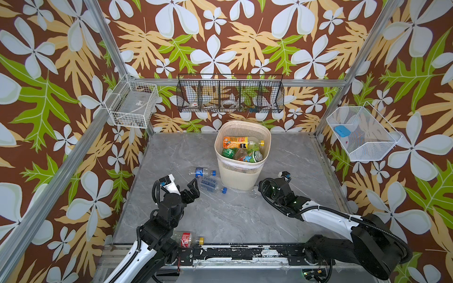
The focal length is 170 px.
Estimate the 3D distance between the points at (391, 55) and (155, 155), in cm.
126.5
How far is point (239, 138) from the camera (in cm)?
85.4
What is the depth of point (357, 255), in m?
0.451
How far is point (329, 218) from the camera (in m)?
0.520
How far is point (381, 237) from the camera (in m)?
0.459
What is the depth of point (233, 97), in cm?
101.1
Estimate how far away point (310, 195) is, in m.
0.937
